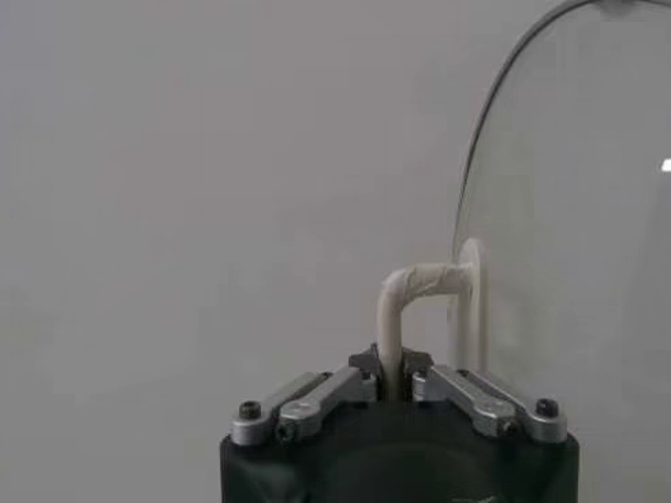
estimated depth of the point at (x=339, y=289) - 54.9cm
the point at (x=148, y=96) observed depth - 57.7cm
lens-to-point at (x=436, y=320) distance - 53.6cm
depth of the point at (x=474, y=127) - 52.3cm
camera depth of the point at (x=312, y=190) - 54.9cm
